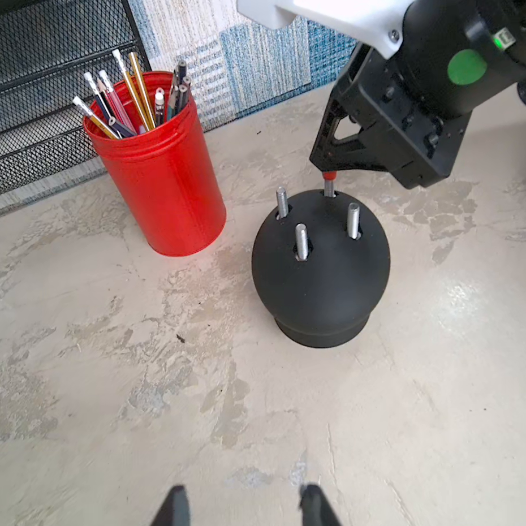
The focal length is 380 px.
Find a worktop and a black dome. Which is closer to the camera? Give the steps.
Worktop: pixel (311, 419), depth ~ 32.1 cm
Black dome: pixel (319, 279), depth ~ 27.8 cm
Depths: 27.8 < 32.1
Closer to the camera: black dome
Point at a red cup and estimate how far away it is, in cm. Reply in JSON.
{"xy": [163, 184], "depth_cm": 36.9}
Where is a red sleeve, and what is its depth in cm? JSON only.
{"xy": [328, 177], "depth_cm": 28.5}
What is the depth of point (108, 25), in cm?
46.8
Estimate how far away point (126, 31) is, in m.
0.478
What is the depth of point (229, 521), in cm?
29.2
